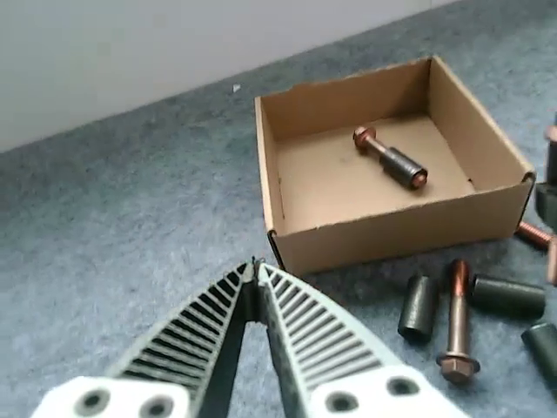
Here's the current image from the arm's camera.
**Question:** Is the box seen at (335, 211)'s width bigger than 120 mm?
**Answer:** Yes

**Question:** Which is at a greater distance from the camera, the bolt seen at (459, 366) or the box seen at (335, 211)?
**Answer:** The box

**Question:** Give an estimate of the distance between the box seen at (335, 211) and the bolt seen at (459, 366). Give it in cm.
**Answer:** Approx. 13.3 cm

